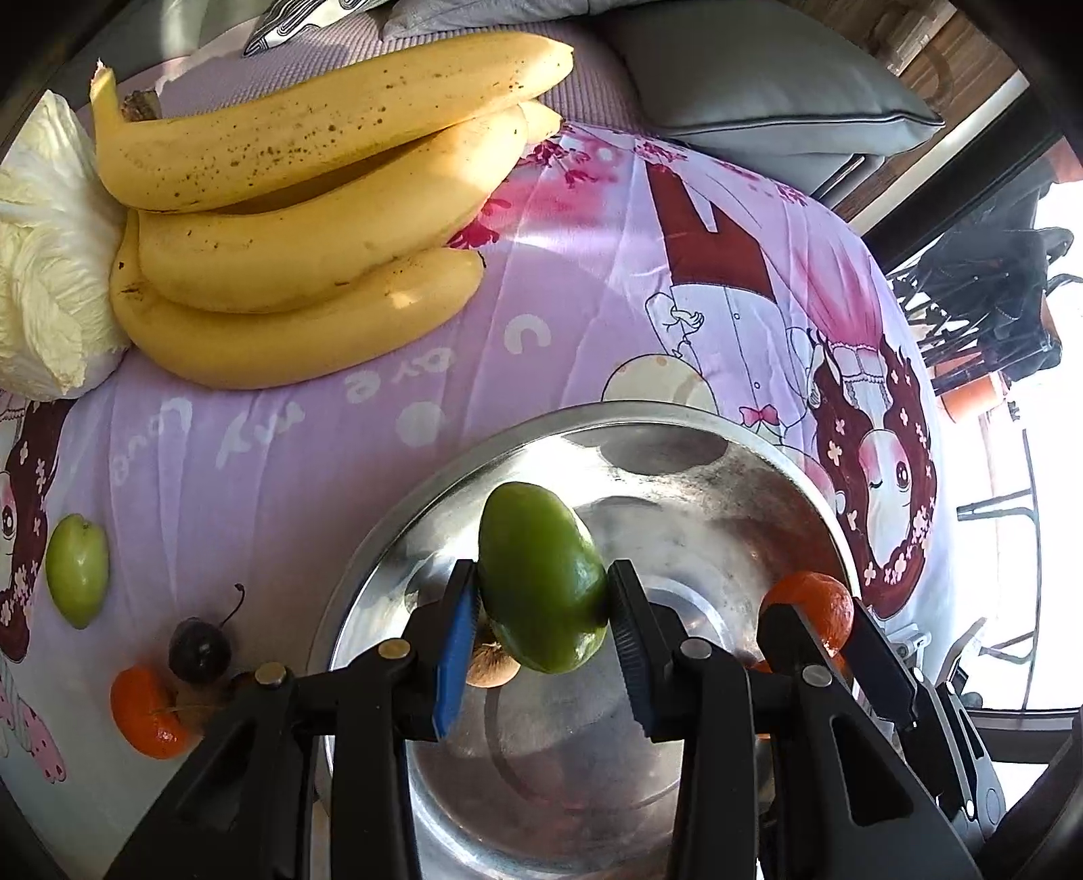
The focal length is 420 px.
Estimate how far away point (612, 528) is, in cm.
16.2
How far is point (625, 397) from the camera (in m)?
0.173
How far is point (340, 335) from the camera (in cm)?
14.0
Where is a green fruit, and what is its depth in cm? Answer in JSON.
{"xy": [539, 563], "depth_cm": 10.5}
